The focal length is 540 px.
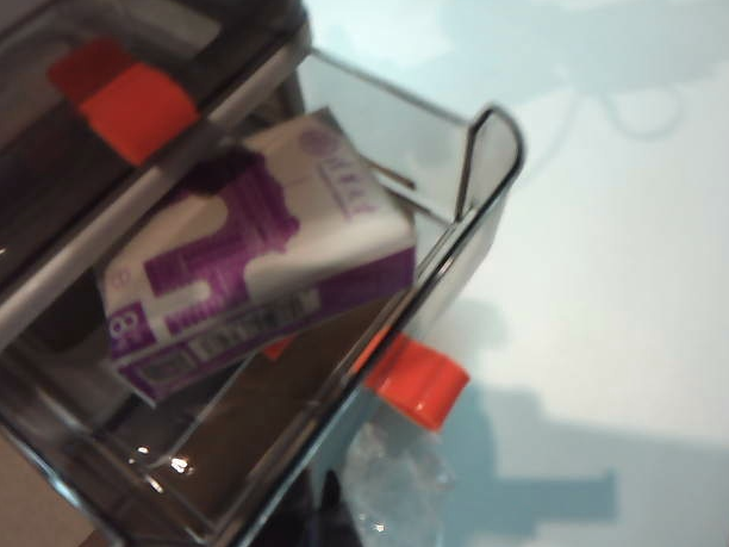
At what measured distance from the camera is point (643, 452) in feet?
0.875

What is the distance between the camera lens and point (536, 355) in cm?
29.4

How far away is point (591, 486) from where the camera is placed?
26.1 centimetres

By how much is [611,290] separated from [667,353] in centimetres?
4.4

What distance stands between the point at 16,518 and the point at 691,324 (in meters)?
0.323

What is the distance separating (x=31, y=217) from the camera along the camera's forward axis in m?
0.109

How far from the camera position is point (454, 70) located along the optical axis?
0.405 metres

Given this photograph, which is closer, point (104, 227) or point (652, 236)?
point (104, 227)

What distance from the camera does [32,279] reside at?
11.0 centimetres

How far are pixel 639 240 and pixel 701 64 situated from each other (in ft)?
0.549

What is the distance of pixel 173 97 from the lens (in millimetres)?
109

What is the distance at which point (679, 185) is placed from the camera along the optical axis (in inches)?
13.44

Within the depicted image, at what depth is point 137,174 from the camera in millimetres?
119

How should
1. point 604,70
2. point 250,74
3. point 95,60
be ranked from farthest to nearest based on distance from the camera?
point 604,70 > point 250,74 > point 95,60

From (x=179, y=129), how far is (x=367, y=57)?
1.105 feet

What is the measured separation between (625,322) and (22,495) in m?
0.290

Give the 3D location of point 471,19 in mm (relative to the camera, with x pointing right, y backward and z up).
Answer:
(85, -432, 202)

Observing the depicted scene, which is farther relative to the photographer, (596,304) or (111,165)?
(596,304)

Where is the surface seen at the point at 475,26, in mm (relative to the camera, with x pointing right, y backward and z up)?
(88, -428, 194)

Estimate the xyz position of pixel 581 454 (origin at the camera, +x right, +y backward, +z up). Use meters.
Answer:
(0.108, -0.268, -0.090)

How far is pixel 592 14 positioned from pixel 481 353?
0.300 meters

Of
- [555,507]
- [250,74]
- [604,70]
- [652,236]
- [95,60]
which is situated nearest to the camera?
[95,60]

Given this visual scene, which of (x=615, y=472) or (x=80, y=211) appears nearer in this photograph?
(x=80, y=211)
